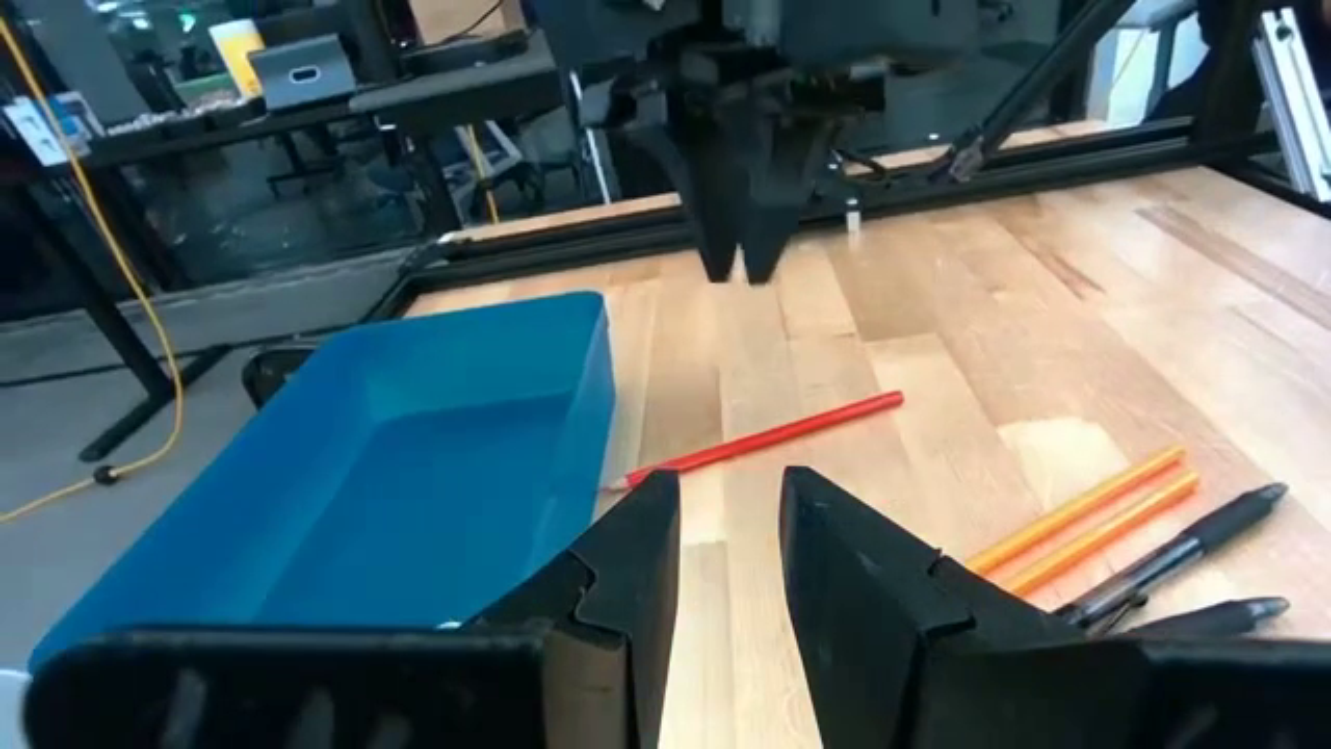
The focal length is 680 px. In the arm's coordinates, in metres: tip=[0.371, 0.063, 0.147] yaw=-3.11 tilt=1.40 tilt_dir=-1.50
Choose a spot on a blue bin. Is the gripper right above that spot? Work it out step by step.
Blue bin: at (377, 446)
Spot straight below the gripper: below the image
Error right in the image: about -0.233 m
Error up in the image: about 0.268 m
Image right, in the arm's axes = (cos(yaw), sin(yaw)) = (cos(-3.11), sin(-3.11)) = (-1.000, -0.032)
Image up, in the arm's axes = (-sin(yaw), cos(yaw)) = (0.032, -1.000)
Move = error right * image right + error up * image up = -0.233 * (-1.000, -0.032) + 0.268 * (0.032, -1.000) = (0.242, -0.261) m
Target = tip + move = (0.371, 0.063) + (0.242, -0.261) = (0.613, -0.198) m
Distance to move = sqrt(0.242^2 + (-0.261)^2) = 0.356 m
Lined up (within 0.02 m)? 0.356 >= 0.02, so no
